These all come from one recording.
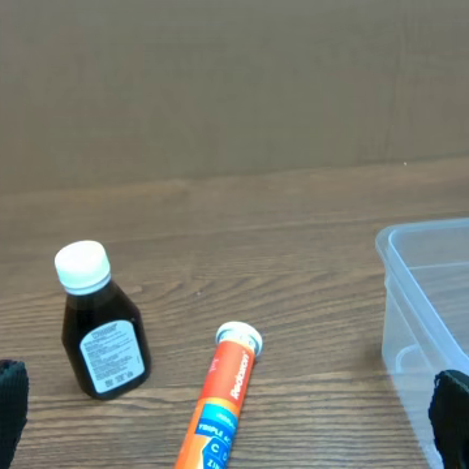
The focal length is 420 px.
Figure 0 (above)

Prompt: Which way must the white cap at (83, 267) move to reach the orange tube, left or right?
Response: right

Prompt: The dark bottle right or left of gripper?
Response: left

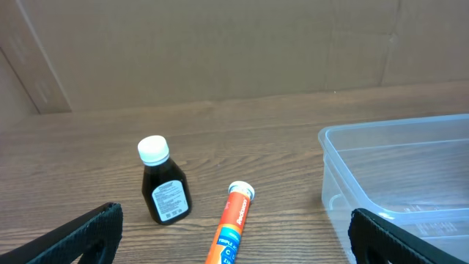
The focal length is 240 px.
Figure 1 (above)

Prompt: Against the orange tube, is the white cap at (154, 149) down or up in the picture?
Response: up

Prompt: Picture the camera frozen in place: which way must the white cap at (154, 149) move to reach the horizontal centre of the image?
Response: right

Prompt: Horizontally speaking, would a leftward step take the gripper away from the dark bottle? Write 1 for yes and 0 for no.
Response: 0

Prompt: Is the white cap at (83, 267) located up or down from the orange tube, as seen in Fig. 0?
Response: up

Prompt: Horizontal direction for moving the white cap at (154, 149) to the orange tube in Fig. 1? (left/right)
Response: right

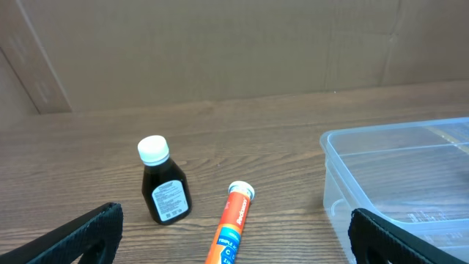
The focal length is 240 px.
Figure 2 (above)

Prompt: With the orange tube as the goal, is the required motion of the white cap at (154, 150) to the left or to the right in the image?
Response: right

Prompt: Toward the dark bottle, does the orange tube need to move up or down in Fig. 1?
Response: up

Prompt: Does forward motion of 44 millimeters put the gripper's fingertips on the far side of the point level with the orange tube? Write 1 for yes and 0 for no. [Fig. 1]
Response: 0

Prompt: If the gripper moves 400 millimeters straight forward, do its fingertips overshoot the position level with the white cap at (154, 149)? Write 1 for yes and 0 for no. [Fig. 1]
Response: 1

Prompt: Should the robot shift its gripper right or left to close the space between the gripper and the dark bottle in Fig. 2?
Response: left

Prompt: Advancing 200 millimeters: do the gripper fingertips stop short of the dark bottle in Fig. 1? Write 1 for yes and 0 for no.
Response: 0

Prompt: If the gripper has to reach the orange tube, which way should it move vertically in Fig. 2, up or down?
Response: down

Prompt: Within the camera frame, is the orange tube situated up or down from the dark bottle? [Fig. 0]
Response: down

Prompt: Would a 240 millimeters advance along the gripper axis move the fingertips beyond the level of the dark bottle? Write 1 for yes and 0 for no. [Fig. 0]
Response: 1

